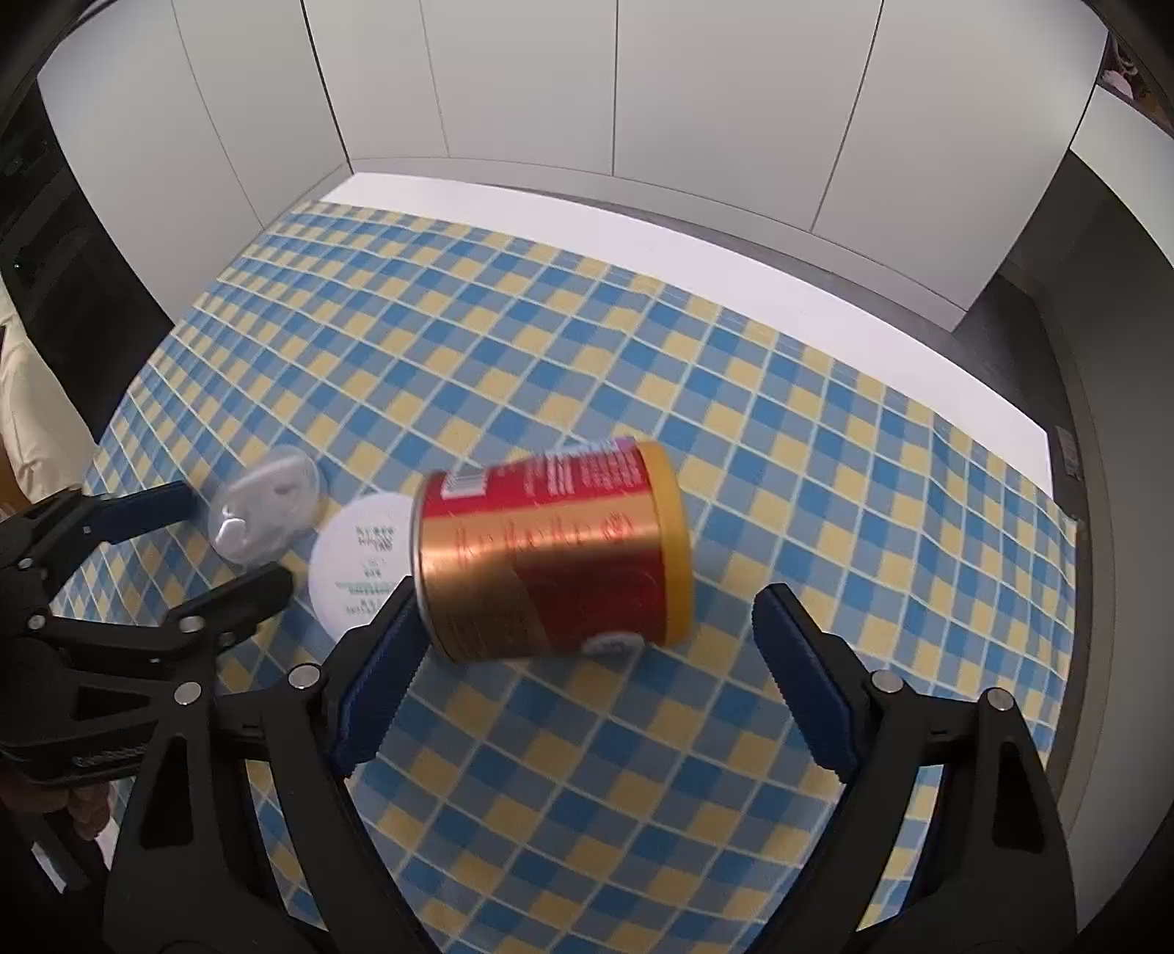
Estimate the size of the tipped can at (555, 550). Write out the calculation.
Real span ≈ 6.2 cm
Endpoints: (413, 564), (689, 537)
Span in pixels = sqrt((689 - 413)^2 + (564 - 537)^2) = 277 px
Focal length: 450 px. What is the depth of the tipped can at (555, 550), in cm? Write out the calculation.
Distance from the camera = focal length * real span / span in pixels = 450 * 6.2 / 277 = 10.1 cm
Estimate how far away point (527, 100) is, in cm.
78.1
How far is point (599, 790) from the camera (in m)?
0.12
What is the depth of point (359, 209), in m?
0.25
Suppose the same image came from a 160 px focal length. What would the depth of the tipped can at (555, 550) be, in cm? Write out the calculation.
Distance from the camera = focal length * real span / span in pixels = 160 * 6.2 / 277 = 3.6 cm
